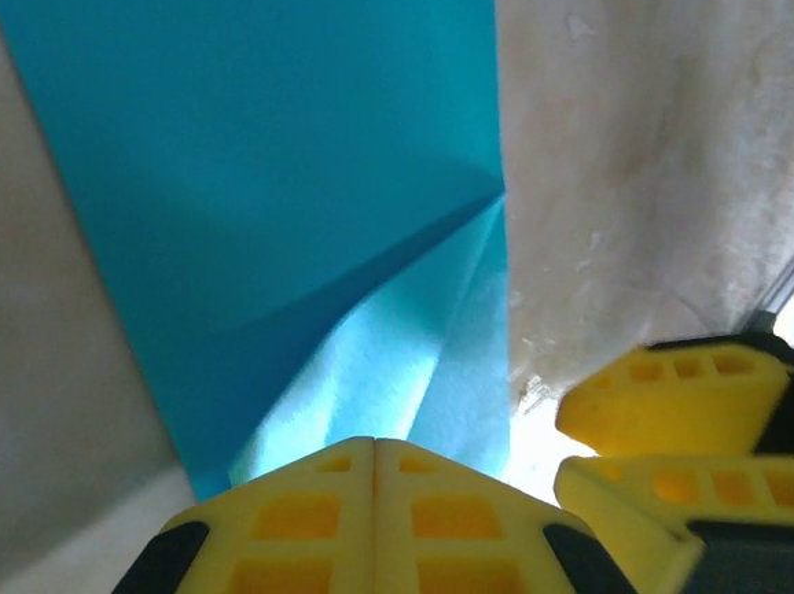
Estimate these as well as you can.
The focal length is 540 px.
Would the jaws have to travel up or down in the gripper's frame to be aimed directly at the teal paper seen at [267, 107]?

up

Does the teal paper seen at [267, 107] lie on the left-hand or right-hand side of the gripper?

left

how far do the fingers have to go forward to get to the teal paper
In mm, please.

25

